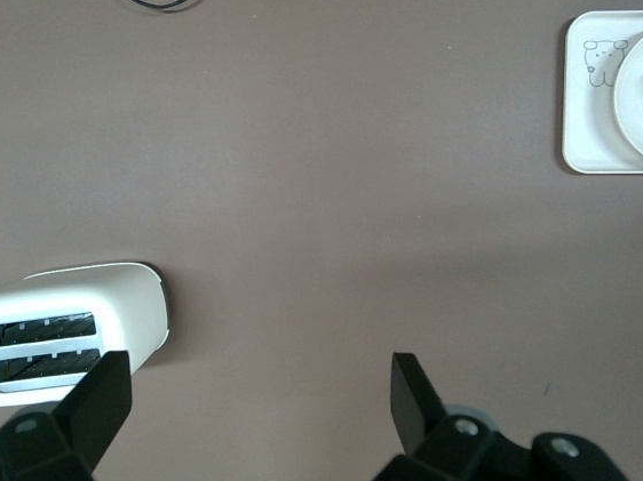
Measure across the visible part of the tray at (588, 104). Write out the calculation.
Physical size ≈ 22.3 cm
Edges: (606, 11), (606, 173)
Size in the image = 173 − 11 = 162 px
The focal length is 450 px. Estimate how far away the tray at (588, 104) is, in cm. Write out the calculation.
Distance from the camera = focal length × physical size / size in the image = 450 × 22.3 / 162 = 61.9 cm
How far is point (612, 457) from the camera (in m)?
0.642
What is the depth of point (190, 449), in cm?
66.0
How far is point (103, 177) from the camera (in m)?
0.644
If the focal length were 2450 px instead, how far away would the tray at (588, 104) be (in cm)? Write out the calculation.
Distance from the camera = focal length × physical size / size in the image = 2450 × 22.3 / 162 = 337.3 cm
